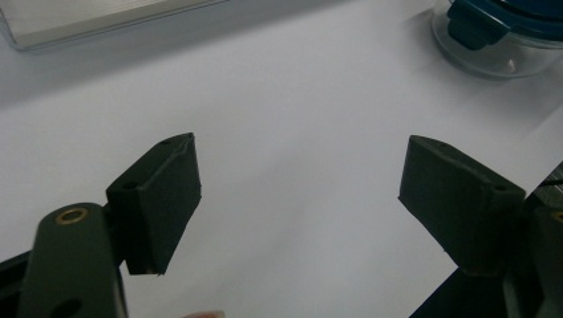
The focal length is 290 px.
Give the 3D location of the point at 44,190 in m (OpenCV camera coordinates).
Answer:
(-0.140, 0.018, 0.169)

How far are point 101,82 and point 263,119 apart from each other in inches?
4.82

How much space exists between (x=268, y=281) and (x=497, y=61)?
32.3cm

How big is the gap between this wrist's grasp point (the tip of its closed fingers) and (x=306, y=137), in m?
0.11

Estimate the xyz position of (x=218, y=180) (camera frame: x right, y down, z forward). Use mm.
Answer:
(-42, 14, 191)

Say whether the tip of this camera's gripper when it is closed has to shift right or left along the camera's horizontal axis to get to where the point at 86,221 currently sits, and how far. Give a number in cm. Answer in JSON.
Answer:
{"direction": "left", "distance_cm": 5.0}

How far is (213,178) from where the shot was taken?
0.19 m

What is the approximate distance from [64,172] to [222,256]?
0.11m

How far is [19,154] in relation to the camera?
17.6cm

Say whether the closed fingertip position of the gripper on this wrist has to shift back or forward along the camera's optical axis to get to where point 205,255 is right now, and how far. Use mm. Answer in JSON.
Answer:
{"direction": "forward", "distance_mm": 60}

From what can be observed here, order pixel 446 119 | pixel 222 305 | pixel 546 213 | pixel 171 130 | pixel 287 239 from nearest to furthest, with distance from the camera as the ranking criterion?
1. pixel 546 213
2. pixel 222 305
3. pixel 287 239
4. pixel 171 130
5. pixel 446 119

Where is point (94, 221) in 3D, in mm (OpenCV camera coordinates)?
(-44, 15, 67)

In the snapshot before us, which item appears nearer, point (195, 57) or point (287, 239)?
point (287, 239)

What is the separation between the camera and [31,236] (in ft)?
0.51

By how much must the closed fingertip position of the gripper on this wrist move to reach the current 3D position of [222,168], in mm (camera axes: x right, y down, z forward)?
(-45, 11, 88)

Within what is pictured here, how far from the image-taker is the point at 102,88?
210mm

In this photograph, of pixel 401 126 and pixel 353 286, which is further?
pixel 401 126

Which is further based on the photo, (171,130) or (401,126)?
(401,126)

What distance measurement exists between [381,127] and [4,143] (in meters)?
0.26

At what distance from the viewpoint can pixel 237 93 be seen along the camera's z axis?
22.9cm

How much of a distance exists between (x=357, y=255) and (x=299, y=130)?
3.88 inches

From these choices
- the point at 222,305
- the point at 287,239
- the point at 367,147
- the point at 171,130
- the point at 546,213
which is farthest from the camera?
the point at 367,147

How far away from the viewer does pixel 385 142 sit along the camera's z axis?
0.23 meters

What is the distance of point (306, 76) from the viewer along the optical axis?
251mm

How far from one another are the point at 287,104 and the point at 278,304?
0.14 metres

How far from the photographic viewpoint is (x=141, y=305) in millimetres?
149

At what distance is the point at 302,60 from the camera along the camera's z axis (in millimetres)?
260
